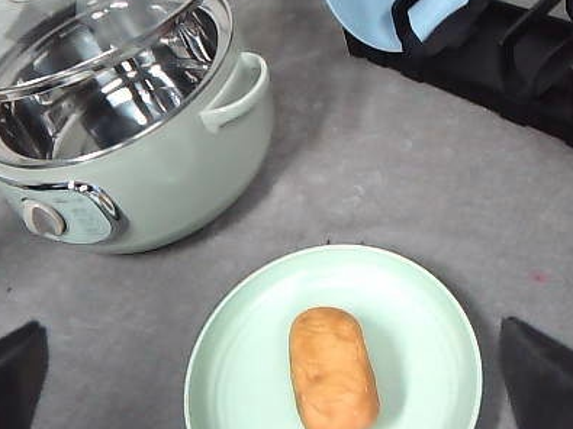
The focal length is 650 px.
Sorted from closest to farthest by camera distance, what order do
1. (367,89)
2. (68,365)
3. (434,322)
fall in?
(434,322) < (68,365) < (367,89)

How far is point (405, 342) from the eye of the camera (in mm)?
463

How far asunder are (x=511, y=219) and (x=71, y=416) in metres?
0.37

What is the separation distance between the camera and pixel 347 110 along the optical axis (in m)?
0.63

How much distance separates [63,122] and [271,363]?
0.29 metres

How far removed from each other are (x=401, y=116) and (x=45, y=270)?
14.04 inches

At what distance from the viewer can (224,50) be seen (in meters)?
0.51

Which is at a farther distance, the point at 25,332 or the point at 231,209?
the point at 231,209

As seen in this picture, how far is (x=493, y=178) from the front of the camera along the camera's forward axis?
53.3 centimetres

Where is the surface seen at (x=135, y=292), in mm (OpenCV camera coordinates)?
(-129, 66, 561)

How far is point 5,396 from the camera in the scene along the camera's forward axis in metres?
0.10

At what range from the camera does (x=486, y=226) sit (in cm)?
50.8

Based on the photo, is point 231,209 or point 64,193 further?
point 231,209

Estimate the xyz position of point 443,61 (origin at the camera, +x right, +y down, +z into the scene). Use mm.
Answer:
(147, -144, 615)

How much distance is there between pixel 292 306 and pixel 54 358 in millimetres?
205

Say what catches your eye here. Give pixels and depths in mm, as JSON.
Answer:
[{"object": "grey table", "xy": [406, 158], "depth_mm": 570}, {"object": "black rack", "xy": [553, 76], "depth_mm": 552}, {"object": "green plate", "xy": [412, 300], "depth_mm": 476}, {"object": "steamer", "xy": [139, 148], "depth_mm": 477}]

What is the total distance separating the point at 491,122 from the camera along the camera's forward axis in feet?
1.87

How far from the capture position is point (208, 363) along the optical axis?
0.48 meters
